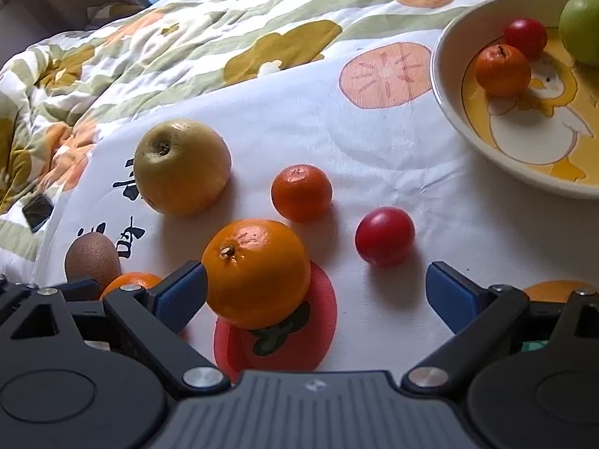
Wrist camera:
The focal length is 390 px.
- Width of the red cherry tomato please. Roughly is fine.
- 32 millimeters
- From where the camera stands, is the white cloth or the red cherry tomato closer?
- The red cherry tomato
